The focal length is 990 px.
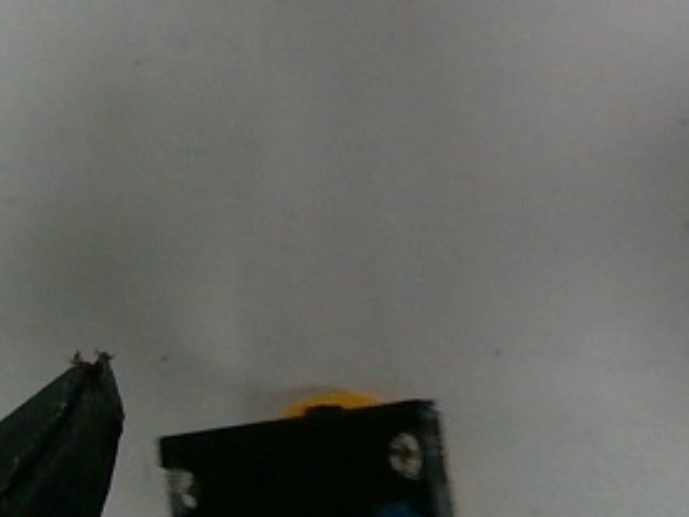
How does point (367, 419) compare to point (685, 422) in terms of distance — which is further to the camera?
point (685, 422)

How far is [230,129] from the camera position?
0.663 ft

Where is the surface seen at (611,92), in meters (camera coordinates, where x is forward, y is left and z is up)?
(0.200, -0.056, 0.035)

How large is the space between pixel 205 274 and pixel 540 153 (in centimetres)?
7.1

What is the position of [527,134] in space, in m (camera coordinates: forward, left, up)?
(0.199, -0.038, 0.026)

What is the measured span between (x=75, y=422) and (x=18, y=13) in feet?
0.463

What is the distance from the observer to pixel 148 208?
0.655 ft

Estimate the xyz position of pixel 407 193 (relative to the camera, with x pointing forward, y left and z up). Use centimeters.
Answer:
(19.8, -1.3, 1.3)

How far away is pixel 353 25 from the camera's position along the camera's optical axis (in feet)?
0.674

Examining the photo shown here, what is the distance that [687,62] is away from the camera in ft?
0.658

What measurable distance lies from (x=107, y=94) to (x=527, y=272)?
9.4 centimetres

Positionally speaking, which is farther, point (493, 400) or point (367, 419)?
point (493, 400)

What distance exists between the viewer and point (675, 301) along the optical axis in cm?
19.1

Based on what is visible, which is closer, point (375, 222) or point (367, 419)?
point (367, 419)

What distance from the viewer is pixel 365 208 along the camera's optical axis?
0.198 m

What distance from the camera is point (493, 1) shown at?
0.673ft

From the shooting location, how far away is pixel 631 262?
193 mm

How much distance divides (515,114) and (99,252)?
88 mm

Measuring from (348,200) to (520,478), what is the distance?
63 millimetres

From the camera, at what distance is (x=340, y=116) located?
20.2 cm

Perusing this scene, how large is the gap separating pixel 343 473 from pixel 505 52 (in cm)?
11.1
